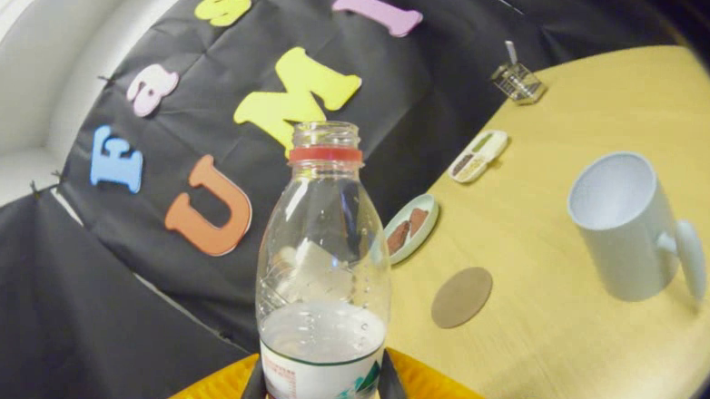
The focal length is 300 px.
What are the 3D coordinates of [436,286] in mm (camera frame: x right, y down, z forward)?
(125, 144, 416)

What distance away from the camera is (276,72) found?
87.6 centimetres

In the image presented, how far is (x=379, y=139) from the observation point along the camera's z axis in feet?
2.776

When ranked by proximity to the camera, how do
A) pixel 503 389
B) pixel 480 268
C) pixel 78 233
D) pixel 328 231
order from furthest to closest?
pixel 78 233
pixel 480 268
pixel 503 389
pixel 328 231

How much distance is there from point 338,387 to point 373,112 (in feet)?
2.765

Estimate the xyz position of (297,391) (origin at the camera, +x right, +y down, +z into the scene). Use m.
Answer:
(-0.021, 0.086, 0.092)

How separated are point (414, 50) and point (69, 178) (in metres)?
1.622

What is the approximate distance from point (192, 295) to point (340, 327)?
3.534 feet

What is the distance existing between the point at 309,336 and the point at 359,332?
19mm

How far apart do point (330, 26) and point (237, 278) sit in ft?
3.440

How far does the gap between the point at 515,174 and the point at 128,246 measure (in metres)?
1.260

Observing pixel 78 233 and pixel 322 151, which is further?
pixel 78 233

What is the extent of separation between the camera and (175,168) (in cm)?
92.0

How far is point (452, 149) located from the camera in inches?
32.92

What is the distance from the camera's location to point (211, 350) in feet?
2.656

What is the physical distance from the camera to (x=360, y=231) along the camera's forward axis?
0.346 ft

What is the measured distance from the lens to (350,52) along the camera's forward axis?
33.21 inches

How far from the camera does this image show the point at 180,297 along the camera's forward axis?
927 mm

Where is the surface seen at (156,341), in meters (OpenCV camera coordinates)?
(-0.656, 0.524, 0.717)

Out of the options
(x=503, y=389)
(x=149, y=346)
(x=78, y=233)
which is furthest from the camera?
(x=78, y=233)

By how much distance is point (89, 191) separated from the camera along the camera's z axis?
37.67 inches

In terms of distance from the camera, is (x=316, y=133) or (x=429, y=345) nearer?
(x=316, y=133)
